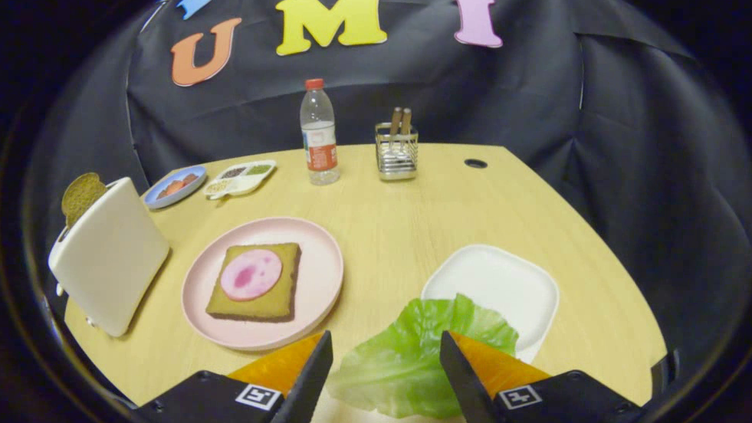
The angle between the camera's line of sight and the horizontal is 35 deg.
